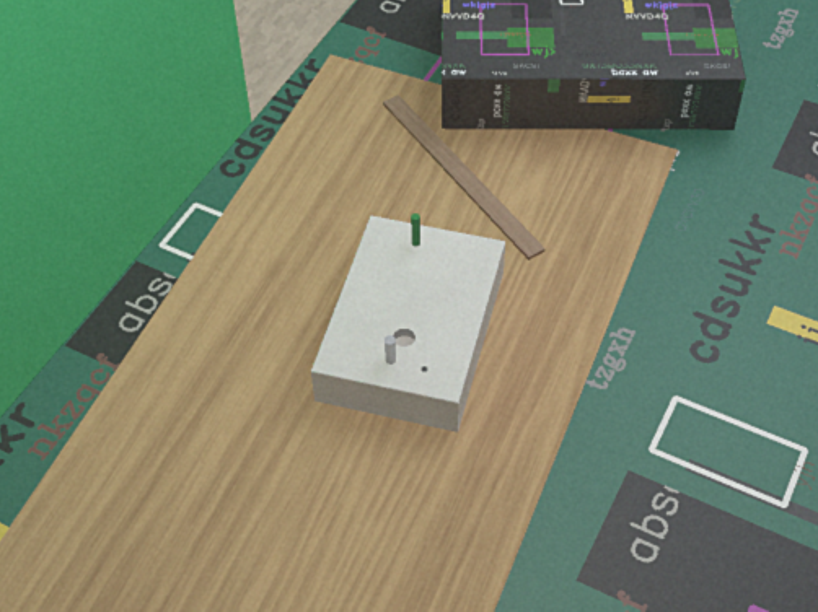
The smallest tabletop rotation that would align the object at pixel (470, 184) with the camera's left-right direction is 57 degrees.
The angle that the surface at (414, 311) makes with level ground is 0 degrees.
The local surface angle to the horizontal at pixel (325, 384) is 90 degrees.
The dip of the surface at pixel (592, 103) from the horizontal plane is 90 degrees.
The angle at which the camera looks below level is 53 degrees.
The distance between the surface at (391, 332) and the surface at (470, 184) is 6 inches.
